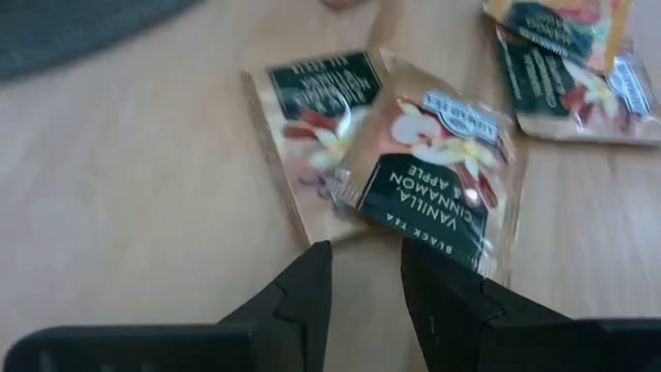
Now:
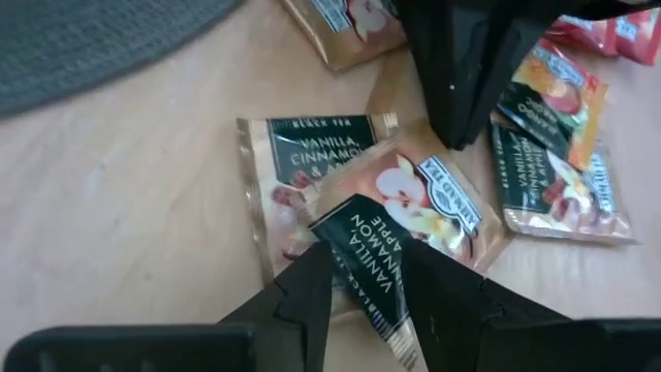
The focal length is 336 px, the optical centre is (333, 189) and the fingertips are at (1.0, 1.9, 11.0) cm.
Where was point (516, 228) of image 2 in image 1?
[533, 133]
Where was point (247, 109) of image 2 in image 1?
[252, 57]
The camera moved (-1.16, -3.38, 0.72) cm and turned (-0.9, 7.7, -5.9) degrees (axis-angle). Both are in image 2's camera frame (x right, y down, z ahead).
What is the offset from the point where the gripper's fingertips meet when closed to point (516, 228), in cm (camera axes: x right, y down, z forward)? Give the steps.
In image 1: (533, 133)
Lens distortion: small
Without the rotation = (533, 133) rotated by (0.9, -7.7, 5.9) degrees = (481, 149)
Parallax in y = 149 - 228 = -79 px
Pixels from centre = 149 - 189 = -40 px
Depth = (focal length × move down - pixels from centre × move ahead) / parallax = (336 × (-3.38) - (-40) × 0.72) / (-79) = (-1135.68 - (-28.8)) / (-79) = -1106.88 / (-79) = 14.0 cm
Right of the camera = (x - centre x) × depth / focal length = (516 - 333) × 14.0 / 336 = 7.6 cm
Down from the camera = (y - centre y) × depth / focal length = (228 - 189) × 14.0 / 336 = 1.6 cm
Offset = (right, down, depth) - fingertips = (7.6, 1.6, 14.0) - (1.0, 1.9, 11.0) = (6.6, -0.3, 3.0) cm
Would the fingertips close on that exact spot? no
